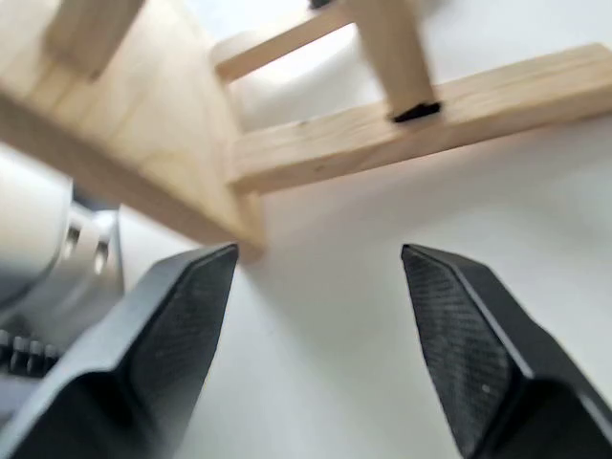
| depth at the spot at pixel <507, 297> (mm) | 61 |
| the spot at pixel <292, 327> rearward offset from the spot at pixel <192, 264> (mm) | 73 |
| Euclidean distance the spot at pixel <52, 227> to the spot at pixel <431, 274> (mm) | 206 |
